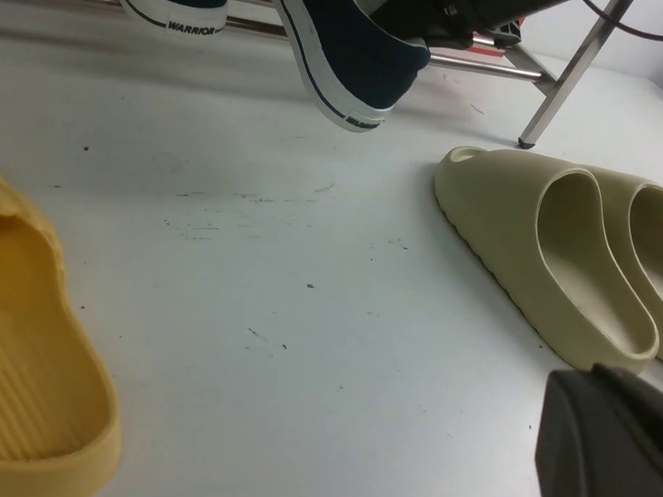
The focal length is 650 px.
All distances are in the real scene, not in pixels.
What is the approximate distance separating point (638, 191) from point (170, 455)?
1.339 feet

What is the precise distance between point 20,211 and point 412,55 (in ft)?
0.836

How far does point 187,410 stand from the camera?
32.3 cm

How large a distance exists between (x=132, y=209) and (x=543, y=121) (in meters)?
0.446

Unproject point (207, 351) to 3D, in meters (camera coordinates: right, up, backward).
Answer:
(-0.067, -0.056, -0.353)

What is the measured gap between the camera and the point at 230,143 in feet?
1.658

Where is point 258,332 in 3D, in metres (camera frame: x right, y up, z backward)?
(-0.042, -0.049, -0.376)

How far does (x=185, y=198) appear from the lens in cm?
43.9

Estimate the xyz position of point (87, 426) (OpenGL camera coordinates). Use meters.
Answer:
(-0.104, -0.076, -0.279)

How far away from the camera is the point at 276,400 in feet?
1.139

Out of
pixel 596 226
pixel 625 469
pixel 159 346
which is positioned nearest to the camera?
pixel 625 469

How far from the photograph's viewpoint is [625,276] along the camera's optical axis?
505mm

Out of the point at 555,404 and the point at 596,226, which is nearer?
the point at 555,404

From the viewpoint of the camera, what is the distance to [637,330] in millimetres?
474

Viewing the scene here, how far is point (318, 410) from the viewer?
1.153 ft

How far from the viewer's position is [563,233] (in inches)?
20.57

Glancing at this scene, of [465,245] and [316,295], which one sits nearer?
[316,295]

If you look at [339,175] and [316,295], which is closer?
[316,295]

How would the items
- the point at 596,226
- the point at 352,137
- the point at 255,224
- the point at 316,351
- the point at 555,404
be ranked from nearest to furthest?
1. the point at 555,404
2. the point at 316,351
3. the point at 255,224
4. the point at 596,226
5. the point at 352,137

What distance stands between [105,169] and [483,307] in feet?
0.914

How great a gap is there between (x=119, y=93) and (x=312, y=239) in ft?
0.620

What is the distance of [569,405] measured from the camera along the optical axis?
10.2cm

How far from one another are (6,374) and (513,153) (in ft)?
1.340
